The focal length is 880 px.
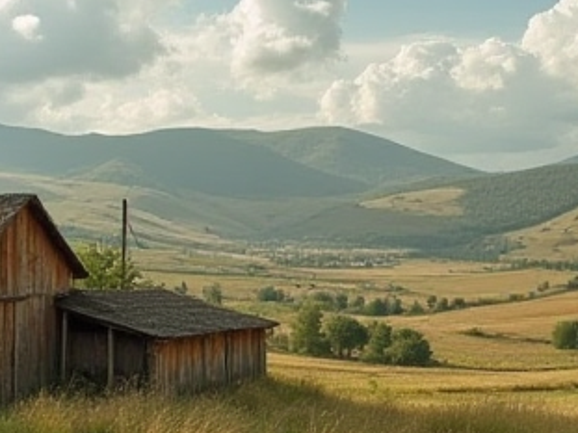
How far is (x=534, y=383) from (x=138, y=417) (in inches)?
1716

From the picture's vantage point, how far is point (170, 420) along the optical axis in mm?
12056

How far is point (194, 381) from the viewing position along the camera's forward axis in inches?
990

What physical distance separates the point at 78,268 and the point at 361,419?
11620 millimetres

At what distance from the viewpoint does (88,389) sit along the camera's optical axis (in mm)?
23321

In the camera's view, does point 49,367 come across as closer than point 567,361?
Yes

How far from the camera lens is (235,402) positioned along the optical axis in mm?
22944

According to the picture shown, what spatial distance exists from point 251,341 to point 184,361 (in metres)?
4.28

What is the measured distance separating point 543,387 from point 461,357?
2239cm

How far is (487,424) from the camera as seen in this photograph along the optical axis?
50.1 feet

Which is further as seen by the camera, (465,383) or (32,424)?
(465,383)

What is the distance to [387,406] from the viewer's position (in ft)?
73.9

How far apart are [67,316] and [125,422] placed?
1149cm

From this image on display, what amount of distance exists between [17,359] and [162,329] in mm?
3771

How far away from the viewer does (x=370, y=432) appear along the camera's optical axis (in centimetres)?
1358

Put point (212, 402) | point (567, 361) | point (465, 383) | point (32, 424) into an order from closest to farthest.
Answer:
point (32, 424), point (212, 402), point (465, 383), point (567, 361)

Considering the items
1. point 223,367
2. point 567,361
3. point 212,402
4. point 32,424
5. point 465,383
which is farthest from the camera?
point 567,361

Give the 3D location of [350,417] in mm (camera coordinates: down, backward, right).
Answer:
(4008, -17462, 1224)

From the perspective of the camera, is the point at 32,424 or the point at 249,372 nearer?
the point at 32,424

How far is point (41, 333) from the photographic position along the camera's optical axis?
23474 mm

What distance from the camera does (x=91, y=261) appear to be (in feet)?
134

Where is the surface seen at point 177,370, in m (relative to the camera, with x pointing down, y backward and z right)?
(4.27, -24.26, -3.08)

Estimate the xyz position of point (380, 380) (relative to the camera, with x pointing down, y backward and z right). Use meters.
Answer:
(10.17, -54.46, 5.66)
